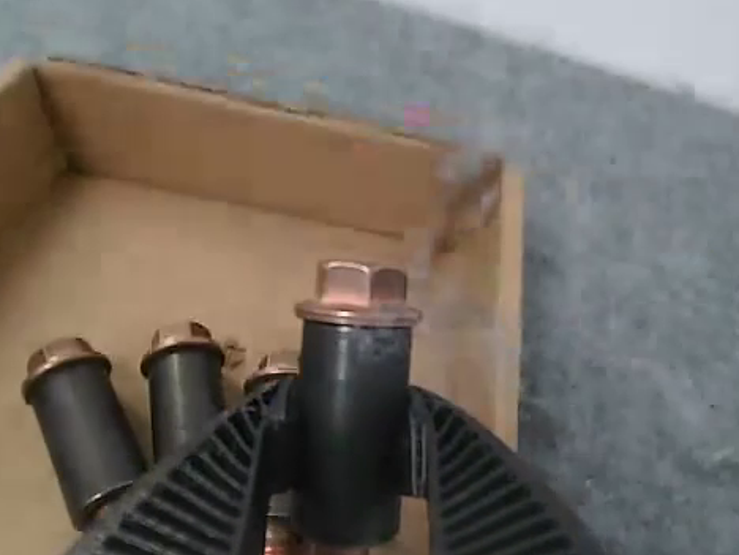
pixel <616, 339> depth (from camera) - 10 in
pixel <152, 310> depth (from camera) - 9 in
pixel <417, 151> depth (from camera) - 9 in
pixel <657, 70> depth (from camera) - 15 in
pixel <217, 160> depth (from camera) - 10 in
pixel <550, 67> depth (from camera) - 14 in
